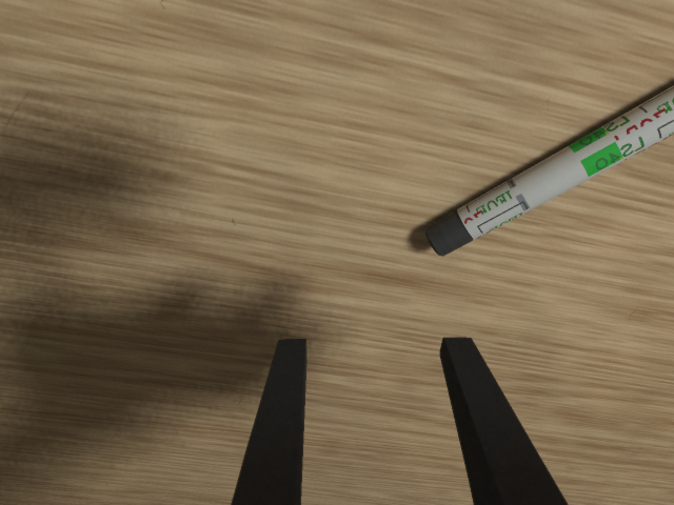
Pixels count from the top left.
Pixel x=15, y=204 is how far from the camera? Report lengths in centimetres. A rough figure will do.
It's about 15 centimetres away.
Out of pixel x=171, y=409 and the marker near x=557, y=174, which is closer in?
the marker near x=557, y=174
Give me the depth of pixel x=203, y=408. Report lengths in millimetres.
It's roughly 247 millimetres from the lens.
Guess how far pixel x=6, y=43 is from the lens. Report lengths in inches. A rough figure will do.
Pixel x=6, y=43 sits about 5 inches away.
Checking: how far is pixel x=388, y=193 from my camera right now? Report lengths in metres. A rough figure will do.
Maybe 0.15 metres.
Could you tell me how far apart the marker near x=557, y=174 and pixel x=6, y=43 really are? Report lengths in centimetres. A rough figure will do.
17 centimetres
